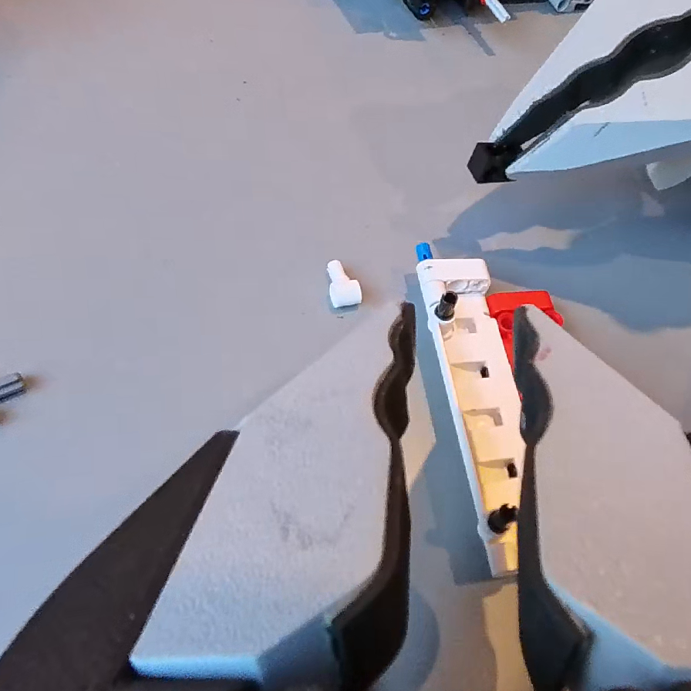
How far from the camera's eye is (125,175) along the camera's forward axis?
0.217m

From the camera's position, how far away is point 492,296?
0.201 metres

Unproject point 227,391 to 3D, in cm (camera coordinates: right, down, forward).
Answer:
(-2.9, 1.3, 18.1)

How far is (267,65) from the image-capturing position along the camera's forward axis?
0.254m

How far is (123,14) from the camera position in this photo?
256mm

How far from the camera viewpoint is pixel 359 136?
24.1cm

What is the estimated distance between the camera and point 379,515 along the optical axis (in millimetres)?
80

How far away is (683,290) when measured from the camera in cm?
22.3

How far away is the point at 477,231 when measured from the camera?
22.4 centimetres

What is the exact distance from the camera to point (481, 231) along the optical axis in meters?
0.225
